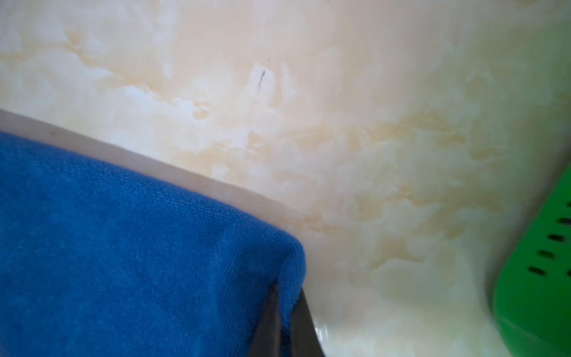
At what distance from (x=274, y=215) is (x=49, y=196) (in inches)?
4.09

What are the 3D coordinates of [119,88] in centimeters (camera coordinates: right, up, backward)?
(-7.5, 3.9, -9.2)

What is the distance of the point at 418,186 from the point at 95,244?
157 mm

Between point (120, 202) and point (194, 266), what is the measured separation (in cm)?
4.4

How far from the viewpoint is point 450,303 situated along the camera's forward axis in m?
0.102

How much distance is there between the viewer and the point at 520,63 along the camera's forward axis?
95mm

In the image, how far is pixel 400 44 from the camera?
0.307 feet

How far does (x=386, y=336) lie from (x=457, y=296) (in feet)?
0.135

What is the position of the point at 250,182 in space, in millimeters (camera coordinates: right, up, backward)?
(-16, -1, -96)

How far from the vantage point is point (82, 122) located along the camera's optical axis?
9.2cm

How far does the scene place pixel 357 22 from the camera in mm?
92

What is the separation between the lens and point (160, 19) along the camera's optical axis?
90 mm

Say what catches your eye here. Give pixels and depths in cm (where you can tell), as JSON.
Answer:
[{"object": "royal blue terry towel", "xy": [123, 247], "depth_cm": 9.4}, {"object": "green perforated plastic basket", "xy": [537, 294]}, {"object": "cream marbled tabletop", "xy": [340, 139], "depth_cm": 9.5}]

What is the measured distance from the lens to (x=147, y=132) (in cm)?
9.3

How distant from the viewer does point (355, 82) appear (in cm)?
9.4
